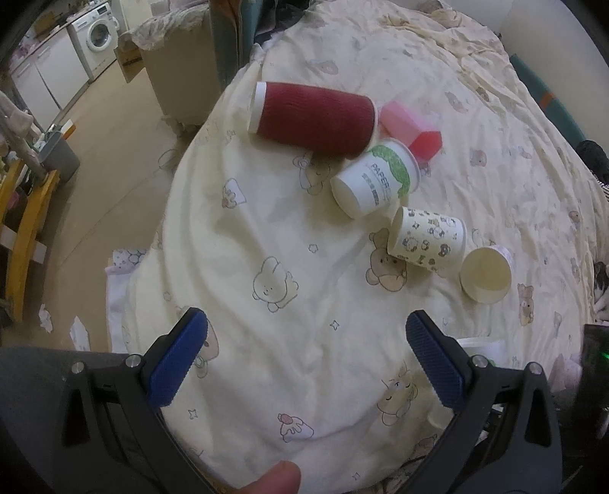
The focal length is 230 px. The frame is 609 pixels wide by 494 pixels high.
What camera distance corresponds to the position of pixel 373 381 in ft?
0.57

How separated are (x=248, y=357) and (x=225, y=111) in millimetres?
258

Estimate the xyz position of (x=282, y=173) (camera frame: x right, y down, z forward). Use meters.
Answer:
(-0.025, -0.075, 0.242)

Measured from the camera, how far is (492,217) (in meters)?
0.29

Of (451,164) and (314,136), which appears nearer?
(314,136)

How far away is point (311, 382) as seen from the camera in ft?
0.55

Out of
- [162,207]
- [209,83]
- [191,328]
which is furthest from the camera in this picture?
[162,207]

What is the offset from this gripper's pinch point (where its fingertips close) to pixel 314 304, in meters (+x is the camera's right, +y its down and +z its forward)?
(0.008, 0.021, 0.080)

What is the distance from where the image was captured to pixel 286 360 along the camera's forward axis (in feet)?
0.56

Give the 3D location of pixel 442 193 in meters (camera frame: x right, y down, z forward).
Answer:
(0.197, -0.073, 0.293)

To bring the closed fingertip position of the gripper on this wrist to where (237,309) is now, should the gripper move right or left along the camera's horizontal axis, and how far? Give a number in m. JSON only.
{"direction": "left", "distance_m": 0.055}

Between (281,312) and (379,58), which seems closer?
(281,312)

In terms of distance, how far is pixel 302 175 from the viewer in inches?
9.91

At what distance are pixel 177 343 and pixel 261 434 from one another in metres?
0.11

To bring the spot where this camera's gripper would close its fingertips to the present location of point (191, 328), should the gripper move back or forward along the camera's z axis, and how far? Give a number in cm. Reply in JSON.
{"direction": "back", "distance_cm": 4.0}

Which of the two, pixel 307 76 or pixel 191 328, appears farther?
pixel 307 76

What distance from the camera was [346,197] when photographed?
0.23 metres

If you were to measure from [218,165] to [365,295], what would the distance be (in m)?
0.20

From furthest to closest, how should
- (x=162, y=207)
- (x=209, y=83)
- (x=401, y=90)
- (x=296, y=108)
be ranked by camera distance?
1. (x=162, y=207)
2. (x=209, y=83)
3. (x=401, y=90)
4. (x=296, y=108)

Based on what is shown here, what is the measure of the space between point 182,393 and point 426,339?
17.5cm

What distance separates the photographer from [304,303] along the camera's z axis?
0.21 meters

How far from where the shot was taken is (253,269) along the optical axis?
19.7 cm

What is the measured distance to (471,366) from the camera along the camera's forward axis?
0.06 meters

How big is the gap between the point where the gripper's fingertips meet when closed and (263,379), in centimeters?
8.0

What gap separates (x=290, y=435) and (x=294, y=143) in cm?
27.2

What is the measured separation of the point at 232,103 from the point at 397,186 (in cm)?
21.4

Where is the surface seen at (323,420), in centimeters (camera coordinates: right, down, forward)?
(1.4, 13.9, 14.7)
